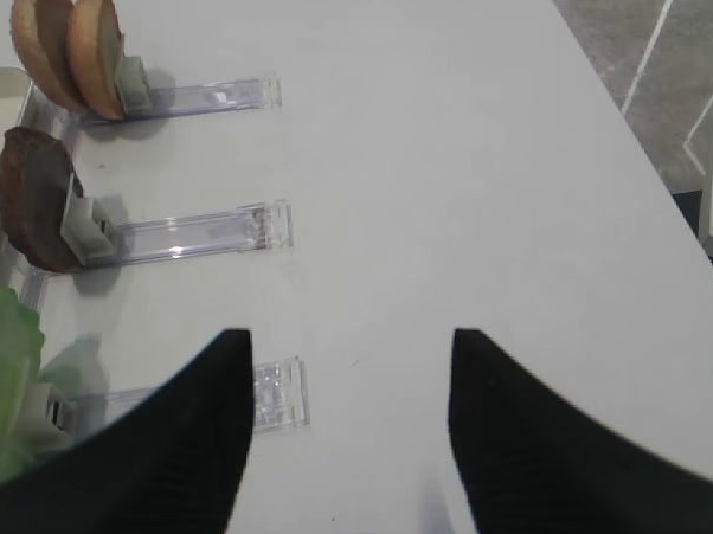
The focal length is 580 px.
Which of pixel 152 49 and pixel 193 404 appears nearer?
pixel 193 404

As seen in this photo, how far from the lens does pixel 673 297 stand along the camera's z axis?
365 millimetres

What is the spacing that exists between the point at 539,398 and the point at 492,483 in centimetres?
1.7

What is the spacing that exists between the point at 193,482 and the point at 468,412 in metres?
0.050

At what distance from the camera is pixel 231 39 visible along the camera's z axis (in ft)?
1.767

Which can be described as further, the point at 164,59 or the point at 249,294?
the point at 164,59

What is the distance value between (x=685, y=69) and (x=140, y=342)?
1.864 metres

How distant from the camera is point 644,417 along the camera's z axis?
324mm

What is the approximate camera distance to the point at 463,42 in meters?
0.521

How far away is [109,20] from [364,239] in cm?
25.4

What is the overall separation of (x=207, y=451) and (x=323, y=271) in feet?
0.975

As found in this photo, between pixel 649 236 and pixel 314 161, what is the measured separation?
0.797 feet

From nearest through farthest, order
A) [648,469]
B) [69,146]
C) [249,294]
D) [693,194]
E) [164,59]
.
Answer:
[648,469], [249,294], [69,146], [164,59], [693,194]

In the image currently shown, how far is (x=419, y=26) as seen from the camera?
0.538m

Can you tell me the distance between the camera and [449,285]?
1.233 ft

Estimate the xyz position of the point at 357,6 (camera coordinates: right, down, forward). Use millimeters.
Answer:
(1, -256, 562)

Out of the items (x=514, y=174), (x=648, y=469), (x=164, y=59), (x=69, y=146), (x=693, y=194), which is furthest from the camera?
(x=693, y=194)

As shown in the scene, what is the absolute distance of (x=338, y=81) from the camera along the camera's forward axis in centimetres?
49.7

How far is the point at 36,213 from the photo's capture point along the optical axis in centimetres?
33.1

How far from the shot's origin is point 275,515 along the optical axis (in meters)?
0.301

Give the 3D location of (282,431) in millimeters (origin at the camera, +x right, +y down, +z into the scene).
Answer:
(-41, 91, 325)

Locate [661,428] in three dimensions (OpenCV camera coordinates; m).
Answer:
(0.165, 0.087, 0.320)

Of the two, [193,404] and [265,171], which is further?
[265,171]
